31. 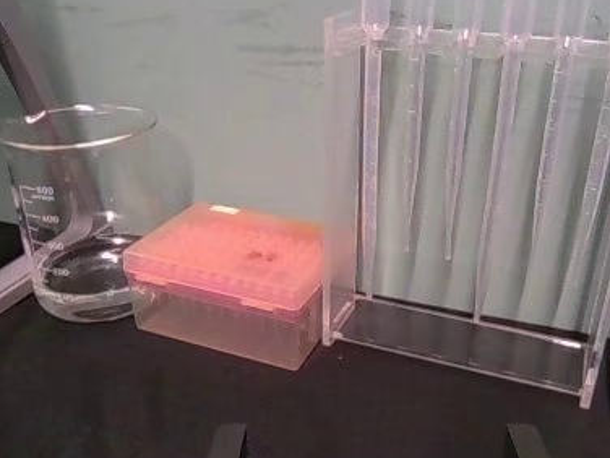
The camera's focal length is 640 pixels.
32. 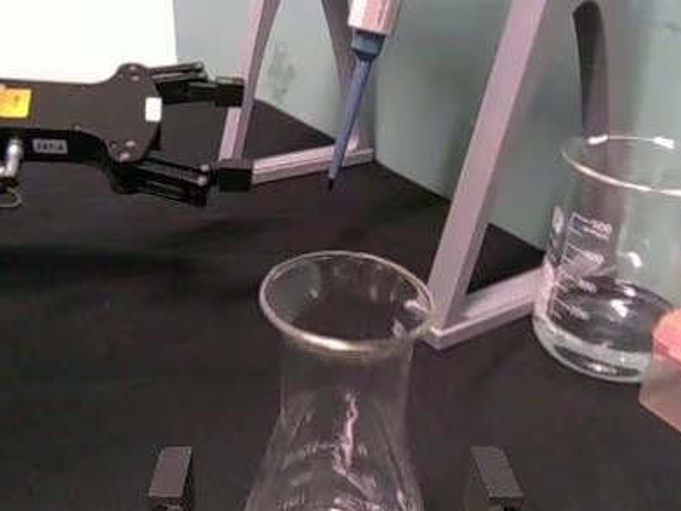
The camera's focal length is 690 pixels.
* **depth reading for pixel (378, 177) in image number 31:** 39.1cm
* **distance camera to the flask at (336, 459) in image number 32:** 17.6cm
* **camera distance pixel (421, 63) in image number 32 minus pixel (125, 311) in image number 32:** 18.6cm
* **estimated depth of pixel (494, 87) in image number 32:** 36.8cm
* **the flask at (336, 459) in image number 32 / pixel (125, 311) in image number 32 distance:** 28.2cm
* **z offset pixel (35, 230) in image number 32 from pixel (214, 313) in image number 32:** 9.4cm
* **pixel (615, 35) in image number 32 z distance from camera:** 38.3cm
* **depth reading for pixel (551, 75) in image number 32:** 48.6cm
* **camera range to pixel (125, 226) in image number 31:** 39.3cm
